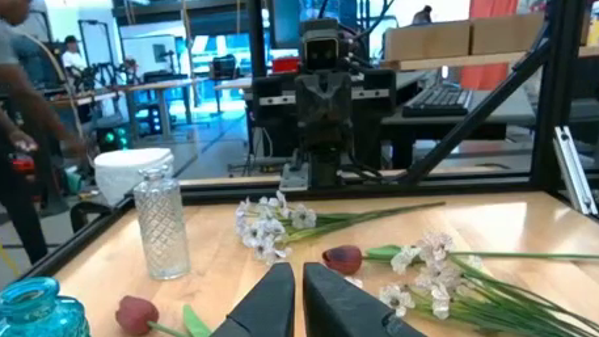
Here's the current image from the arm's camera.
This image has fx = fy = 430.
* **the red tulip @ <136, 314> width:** 1.6in
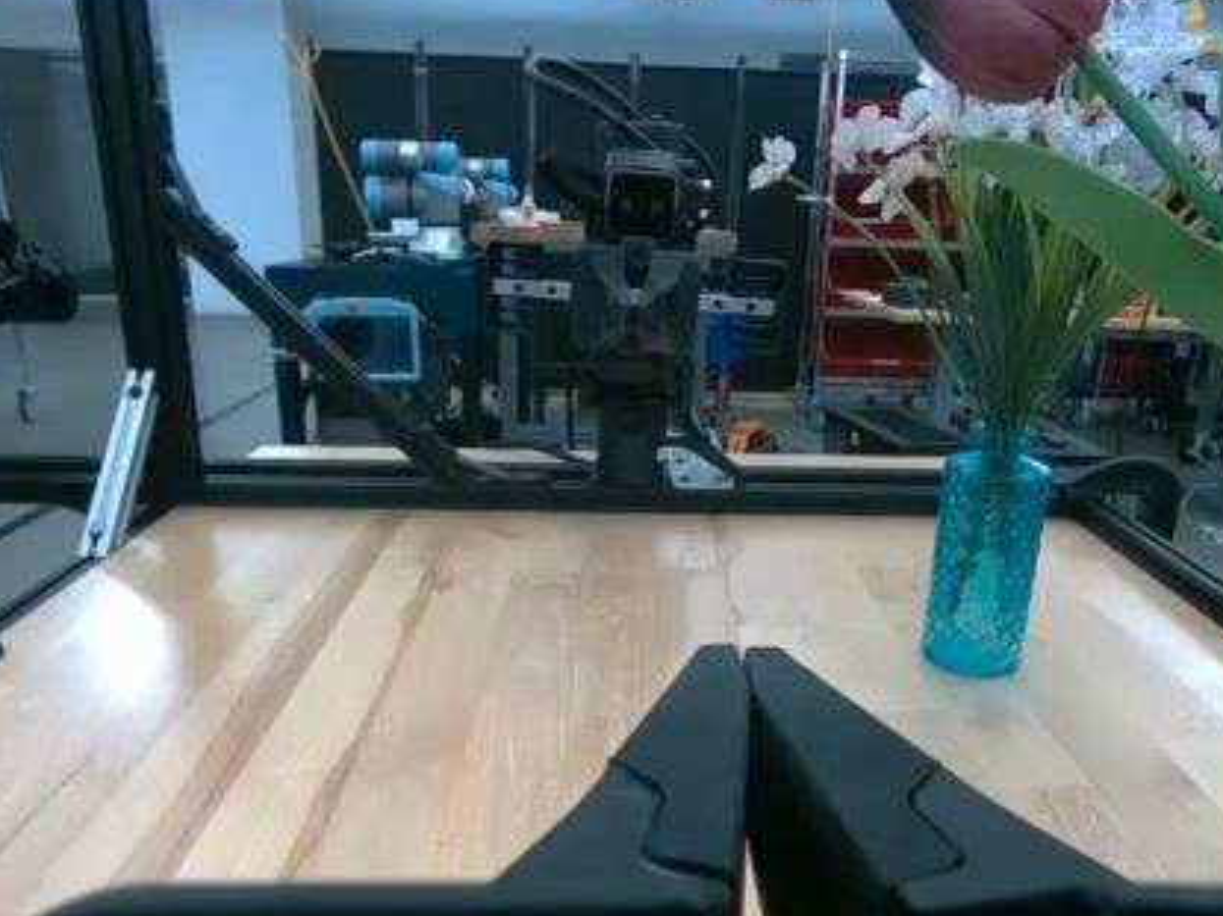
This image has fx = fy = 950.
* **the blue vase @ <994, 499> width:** 2.1in
